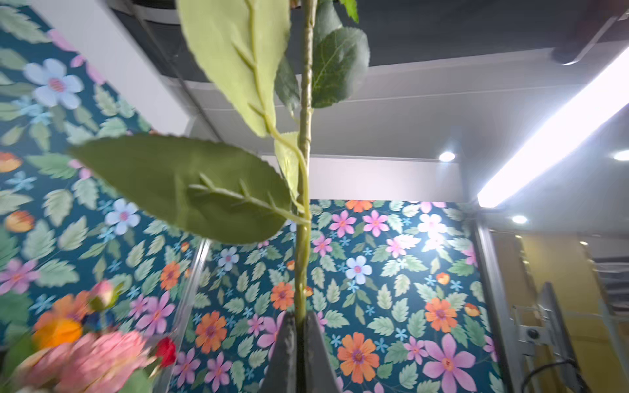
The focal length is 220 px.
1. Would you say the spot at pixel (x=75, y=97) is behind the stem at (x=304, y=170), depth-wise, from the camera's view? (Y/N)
Y
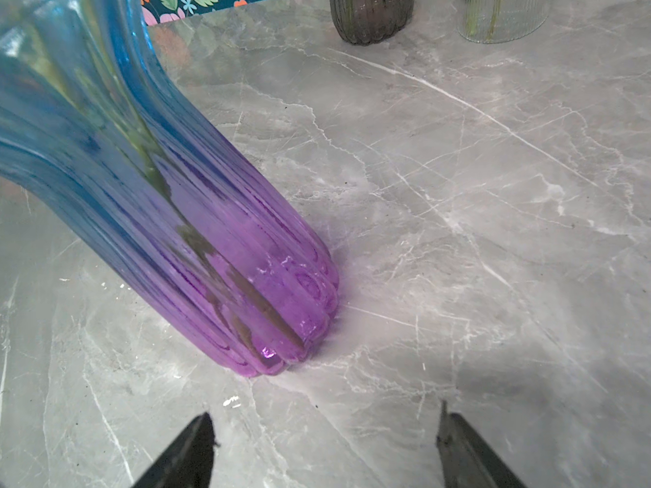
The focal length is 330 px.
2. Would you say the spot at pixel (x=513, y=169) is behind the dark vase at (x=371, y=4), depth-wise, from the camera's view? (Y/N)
N
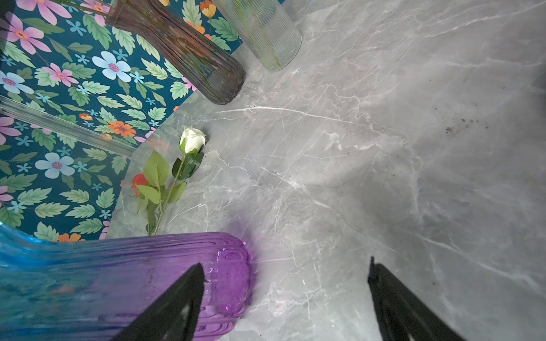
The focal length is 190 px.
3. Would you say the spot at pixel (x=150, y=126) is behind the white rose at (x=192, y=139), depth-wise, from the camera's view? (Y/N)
Y
